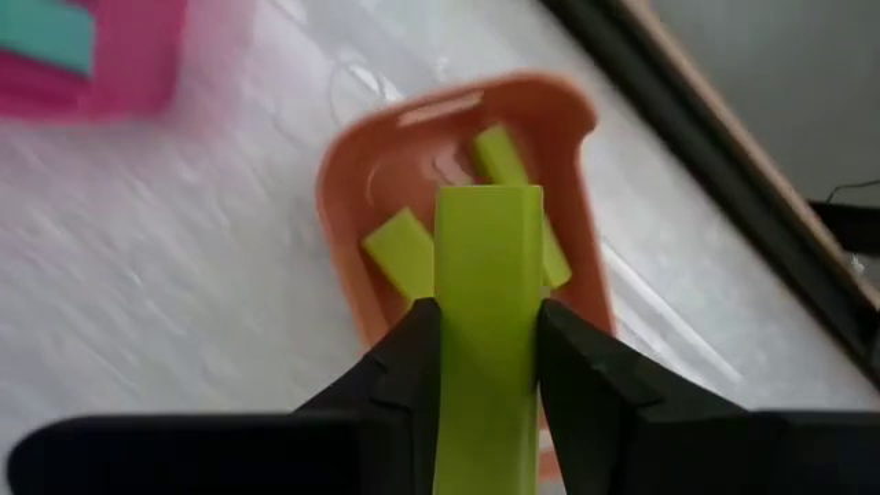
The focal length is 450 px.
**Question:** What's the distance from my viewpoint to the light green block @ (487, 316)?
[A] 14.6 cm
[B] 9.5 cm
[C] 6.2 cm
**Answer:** [B] 9.5 cm

